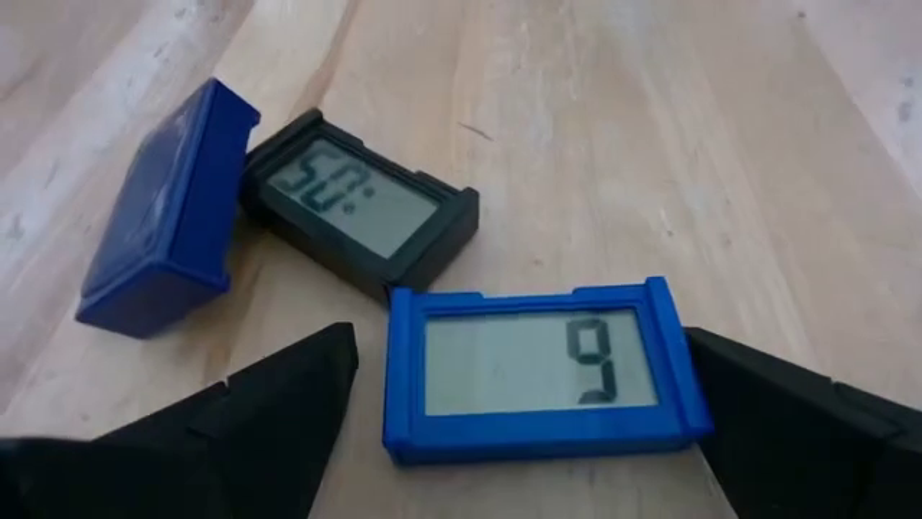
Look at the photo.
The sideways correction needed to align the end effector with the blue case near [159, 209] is 7.8 cm to the left.
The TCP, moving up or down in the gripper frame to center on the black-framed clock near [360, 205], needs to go 2.5 cm up.
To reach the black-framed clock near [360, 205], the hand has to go left.
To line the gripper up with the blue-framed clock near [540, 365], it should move 0.6 cm to the right and 0.0 cm down.
